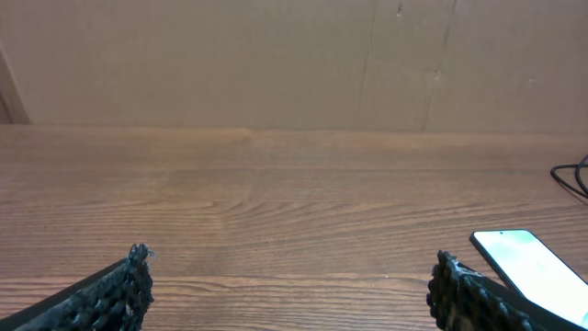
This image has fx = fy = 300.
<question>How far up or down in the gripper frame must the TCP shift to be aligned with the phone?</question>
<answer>down: 0.162 m</answer>
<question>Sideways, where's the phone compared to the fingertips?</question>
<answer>right: 0.248 m</answer>
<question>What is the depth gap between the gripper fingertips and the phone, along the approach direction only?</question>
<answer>approximately 0.154 m</answer>
